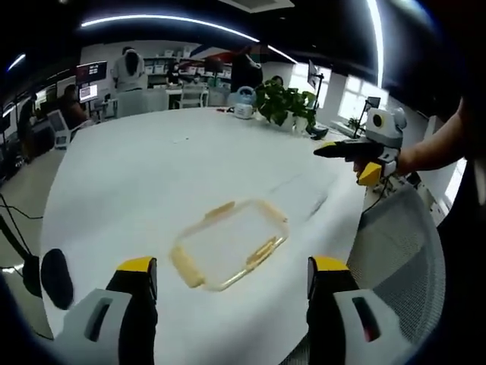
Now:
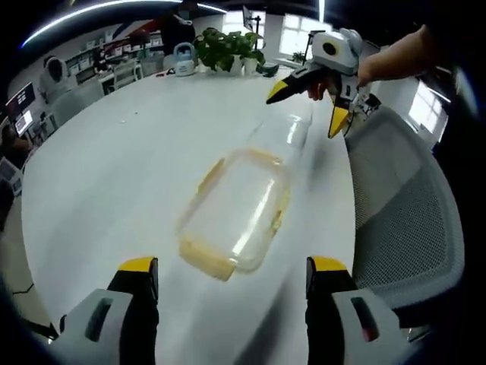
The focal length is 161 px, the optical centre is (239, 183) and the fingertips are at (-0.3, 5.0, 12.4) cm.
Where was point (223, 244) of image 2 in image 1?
[205, 263]
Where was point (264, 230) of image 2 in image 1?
[242, 265]
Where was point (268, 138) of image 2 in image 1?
[286, 197]
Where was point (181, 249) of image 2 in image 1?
[171, 250]
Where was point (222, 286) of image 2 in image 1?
[187, 290]
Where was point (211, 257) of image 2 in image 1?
[189, 265]
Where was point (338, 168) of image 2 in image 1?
[338, 239]
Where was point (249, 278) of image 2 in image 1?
[210, 294]
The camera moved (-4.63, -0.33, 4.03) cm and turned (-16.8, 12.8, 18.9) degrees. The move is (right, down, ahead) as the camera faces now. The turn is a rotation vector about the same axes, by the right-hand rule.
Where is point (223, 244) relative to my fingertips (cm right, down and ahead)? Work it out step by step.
Match in image 1: (205, 263)
Lens distortion: small
Corrected for the turn = (205, 263) rotated by (16.8, -12.8, -18.9) degrees = (191, 225)
Disparity in x = 191 - 223 = -32 px
Pixels from centre = 191 - 239 = -48 px
Depth = (focal length × move right - pixels from centre × move ahead) / disparity = (161 × (-4.63) - (-48) × 4.03) / (-32) = (-745.43 - (-193.44)) / (-32) = -551.99 / (-32) = 17.2 cm
Right of the camera ≈ -1.7 cm
Down from the camera ≈ 6.8 cm
Offset = (right, down, depth) - fingertips = (-1.7, 6.8, 17.2) - (-0.3, 5.0, 12.4) = (-1.4, 1.8, 4.8) cm
Would the fingertips close on that exact spot? no
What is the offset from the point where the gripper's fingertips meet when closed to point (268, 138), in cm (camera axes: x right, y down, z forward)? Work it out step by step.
Match in image 1: (286, 197)
Lens distortion: small
Corrected for the turn = (286, 197) rotated by (16.8, -12.8, -18.9) degrees = (244, 140)
Disparity in x = 244 - 268 = -24 px
Pixels from centre = 244 - 239 = 5 px
Depth = (focal length × move right - pixels from centre × move ahead) / disparity = (161 × (-4.63) - 5 × 4.03) / (-24) = (-745.43 - 20.15) / (-24) = -765.58 / (-24) = 31.9 cm
Right of the camera ≈ 6.1 cm
Down from the camera ≈ -9.4 cm
Offset = (right, down, depth) - fingertips = (6.1, -9.4, 31.9) - (-0.3, 5.0, 12.4) = (6.4, -14.4, 19.5) cm
Would the fingertips close on that exact spot? no
